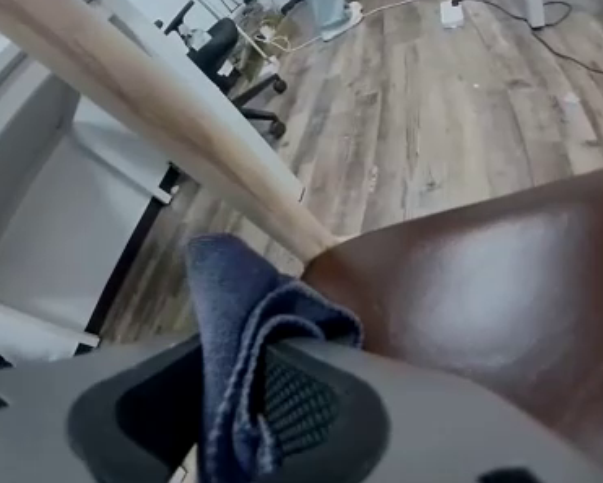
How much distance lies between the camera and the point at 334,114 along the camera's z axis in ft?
2.897

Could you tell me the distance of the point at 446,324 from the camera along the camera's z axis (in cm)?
11.1

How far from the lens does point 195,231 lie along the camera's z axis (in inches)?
39.52

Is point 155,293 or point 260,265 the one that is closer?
point 260,265

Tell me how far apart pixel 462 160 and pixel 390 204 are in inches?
8.28

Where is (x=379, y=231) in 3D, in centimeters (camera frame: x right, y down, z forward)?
(4.7, -0.5, 15.1)

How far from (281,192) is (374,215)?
545 millimetres

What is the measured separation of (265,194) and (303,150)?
828 mm

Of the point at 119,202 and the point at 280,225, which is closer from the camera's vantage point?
the point at 280,225

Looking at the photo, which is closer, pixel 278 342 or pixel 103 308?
pixel 278 342

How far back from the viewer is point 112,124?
0.981m

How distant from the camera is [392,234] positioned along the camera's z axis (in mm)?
144

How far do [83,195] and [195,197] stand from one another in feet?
1.958

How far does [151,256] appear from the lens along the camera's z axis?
3.634 feet

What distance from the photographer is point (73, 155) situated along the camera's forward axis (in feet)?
2.720

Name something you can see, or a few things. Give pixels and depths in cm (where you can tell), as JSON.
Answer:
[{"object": "cloth", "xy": [236, 324], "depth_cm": 9.1}, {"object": "seat", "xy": [543, 283]}]

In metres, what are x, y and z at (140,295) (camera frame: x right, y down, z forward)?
(-0.751, 0.278, 1.008)

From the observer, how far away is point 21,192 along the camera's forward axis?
642mm
